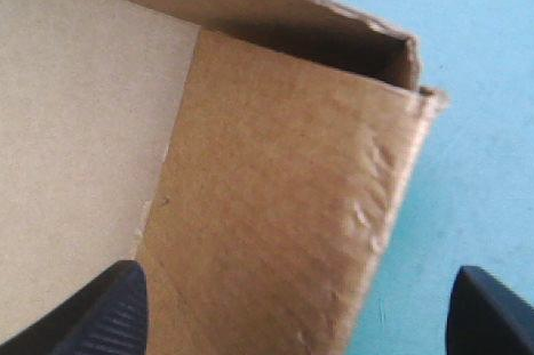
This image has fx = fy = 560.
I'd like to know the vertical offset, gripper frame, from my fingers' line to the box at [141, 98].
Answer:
up: 2.0 cm
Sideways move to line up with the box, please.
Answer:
left: 5.6 cm
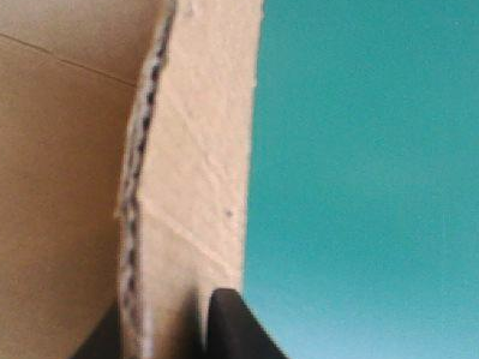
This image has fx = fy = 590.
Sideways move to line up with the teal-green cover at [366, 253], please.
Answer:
right: 11.7 cm
